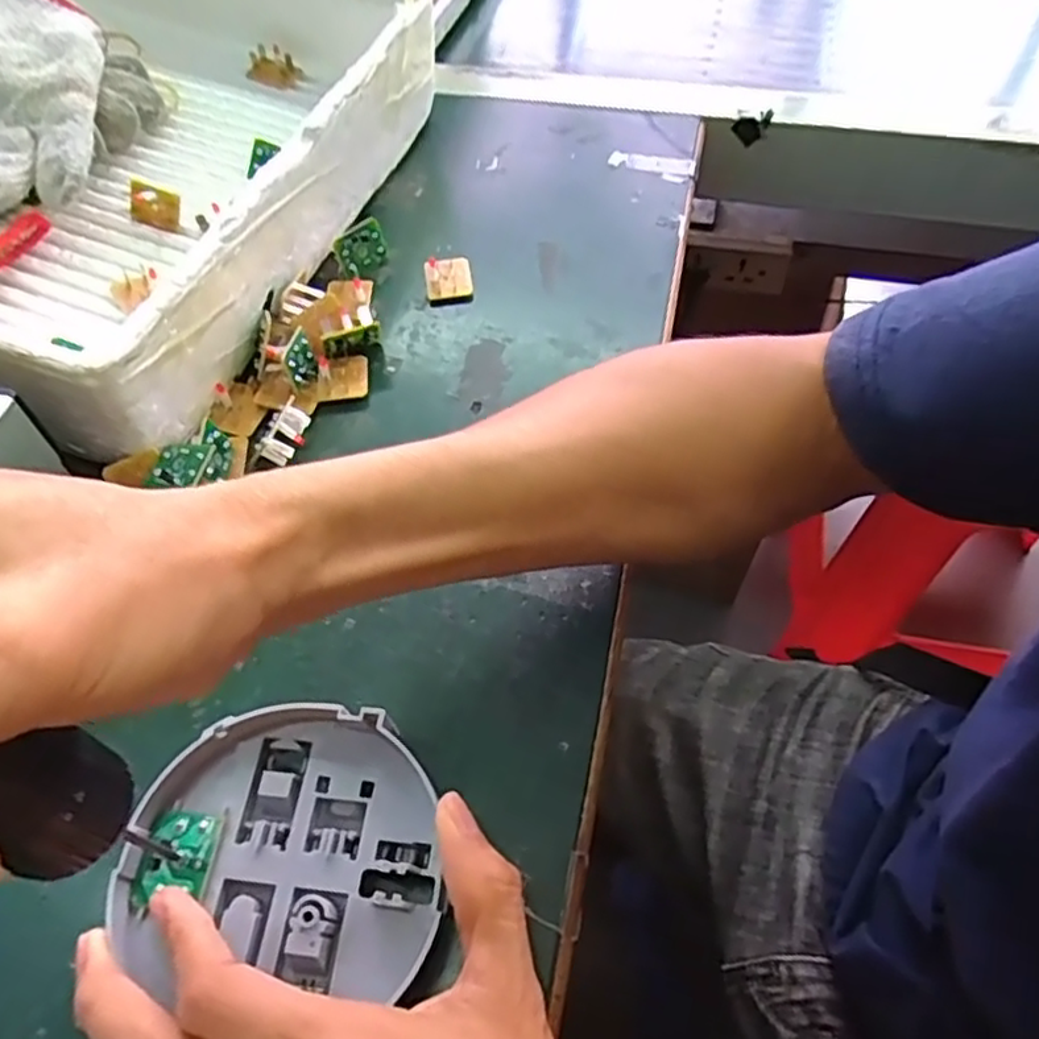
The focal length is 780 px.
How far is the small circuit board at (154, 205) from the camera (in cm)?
42.5
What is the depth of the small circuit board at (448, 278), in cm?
43.4
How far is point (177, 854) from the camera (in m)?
0.254
